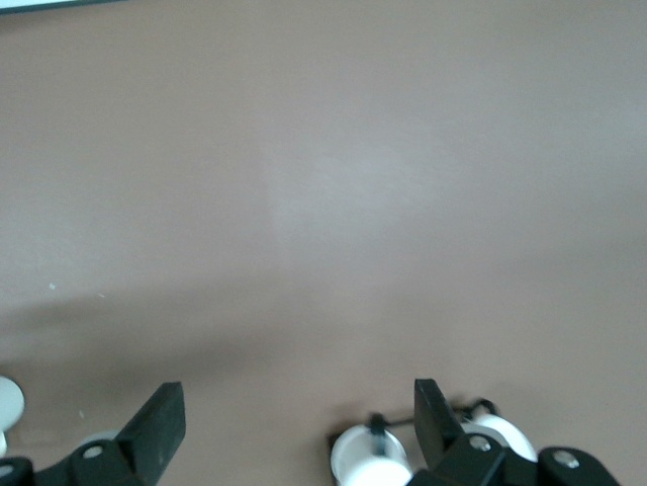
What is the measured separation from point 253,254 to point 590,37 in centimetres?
60.1

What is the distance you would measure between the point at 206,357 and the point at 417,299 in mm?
318

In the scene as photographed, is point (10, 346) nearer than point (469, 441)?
No

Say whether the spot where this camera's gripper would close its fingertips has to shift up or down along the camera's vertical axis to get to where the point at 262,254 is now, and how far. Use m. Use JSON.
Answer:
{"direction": "up", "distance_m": 0.045}

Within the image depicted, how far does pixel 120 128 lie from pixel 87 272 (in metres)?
0.206

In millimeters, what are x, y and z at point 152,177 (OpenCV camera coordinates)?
(-242, -93, 541)

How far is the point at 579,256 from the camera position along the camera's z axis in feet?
1.975

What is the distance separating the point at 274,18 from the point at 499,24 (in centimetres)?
33.1

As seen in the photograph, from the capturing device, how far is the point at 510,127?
1.911 ft

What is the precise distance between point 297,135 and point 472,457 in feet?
1.670

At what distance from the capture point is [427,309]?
58.5cm

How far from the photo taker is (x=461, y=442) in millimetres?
106

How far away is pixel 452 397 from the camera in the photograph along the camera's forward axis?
0.596 m

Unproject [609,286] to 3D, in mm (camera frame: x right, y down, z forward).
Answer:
(445, 65, 609)

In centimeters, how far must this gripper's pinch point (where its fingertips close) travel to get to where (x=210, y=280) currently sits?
42.1

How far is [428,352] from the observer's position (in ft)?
1.932

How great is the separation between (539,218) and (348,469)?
1.470ft

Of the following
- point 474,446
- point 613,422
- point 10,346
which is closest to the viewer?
point 474,446

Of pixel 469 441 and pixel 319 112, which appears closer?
pixel 469 441

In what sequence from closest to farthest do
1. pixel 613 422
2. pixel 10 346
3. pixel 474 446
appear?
pixel 474 446, pixel 10 346, pixel 613 422

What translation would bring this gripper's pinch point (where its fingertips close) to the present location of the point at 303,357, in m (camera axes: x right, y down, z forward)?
(-0.022, 0.106, 0.409)

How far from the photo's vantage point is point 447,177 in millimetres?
578

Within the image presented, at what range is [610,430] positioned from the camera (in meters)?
0.620

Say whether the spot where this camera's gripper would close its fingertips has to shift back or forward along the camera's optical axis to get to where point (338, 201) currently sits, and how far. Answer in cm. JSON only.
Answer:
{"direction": "forward", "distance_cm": 40.2}

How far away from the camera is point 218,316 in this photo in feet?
1.834

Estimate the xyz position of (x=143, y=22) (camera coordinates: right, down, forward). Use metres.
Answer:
(-0.250, -0.303, 0.529)

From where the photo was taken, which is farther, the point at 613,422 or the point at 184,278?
the point at 613,422
